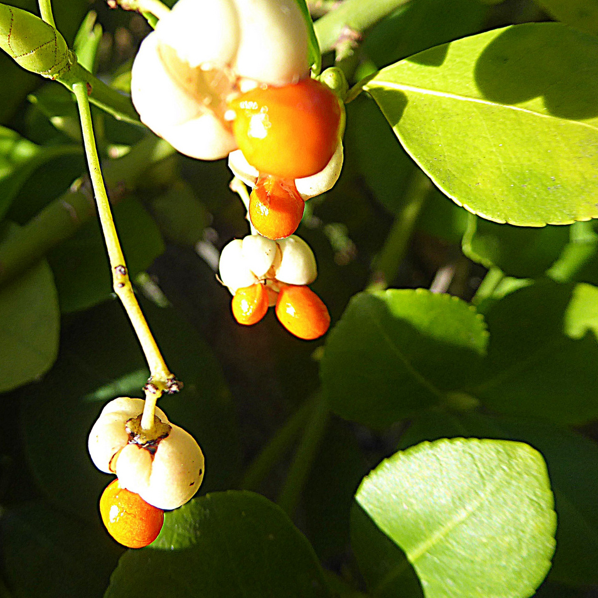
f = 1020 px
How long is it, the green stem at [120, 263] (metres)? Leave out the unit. 0.024
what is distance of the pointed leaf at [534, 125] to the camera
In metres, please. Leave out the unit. 0.084
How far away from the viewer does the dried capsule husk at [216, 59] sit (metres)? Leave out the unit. 0.063
